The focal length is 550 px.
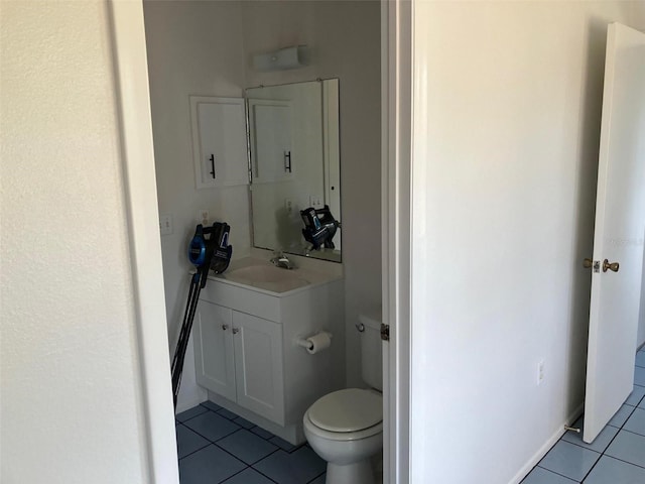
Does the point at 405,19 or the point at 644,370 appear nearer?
the point at 405,19

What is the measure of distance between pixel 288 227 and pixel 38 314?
2.30 meters

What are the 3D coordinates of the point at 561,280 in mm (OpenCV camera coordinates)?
(1117, 181, 2566)

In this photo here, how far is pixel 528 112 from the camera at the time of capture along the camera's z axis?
210 centimetres

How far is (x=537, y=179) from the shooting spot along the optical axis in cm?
223

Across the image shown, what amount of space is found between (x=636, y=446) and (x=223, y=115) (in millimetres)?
2730

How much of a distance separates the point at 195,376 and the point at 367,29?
84.0 inches

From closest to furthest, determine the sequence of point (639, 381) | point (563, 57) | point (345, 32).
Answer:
point (563, 57) → point (345, 32) → point (639, 381)

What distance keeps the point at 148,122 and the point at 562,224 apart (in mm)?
2051

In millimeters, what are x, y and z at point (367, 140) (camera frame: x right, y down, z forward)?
(221, -498, 2705)

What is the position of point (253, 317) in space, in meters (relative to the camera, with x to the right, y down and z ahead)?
(-0.35, 0.39, 2.82)

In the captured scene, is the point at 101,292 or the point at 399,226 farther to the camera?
the point at 399,226

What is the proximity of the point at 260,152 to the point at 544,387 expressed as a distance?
1964 millimetres

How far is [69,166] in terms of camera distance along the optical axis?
912 mm

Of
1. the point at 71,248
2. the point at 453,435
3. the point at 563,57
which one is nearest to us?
the point at 71,248

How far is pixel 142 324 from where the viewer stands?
1.04 meters

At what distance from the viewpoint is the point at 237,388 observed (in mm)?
3008

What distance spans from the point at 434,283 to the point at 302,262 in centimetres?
147

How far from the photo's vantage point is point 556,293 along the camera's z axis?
254cm

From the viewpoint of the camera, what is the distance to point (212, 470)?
2631 millimetres

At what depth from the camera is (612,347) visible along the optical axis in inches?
109

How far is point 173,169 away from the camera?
117 inches

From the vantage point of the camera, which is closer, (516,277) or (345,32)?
(516,277)
